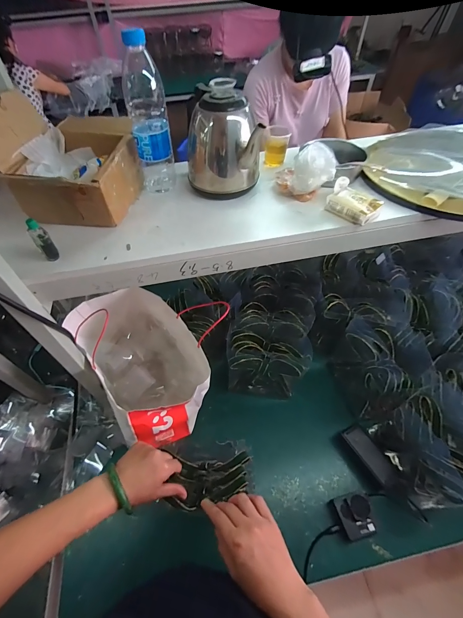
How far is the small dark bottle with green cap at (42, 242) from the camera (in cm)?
41.9
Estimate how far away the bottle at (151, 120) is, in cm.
47.9
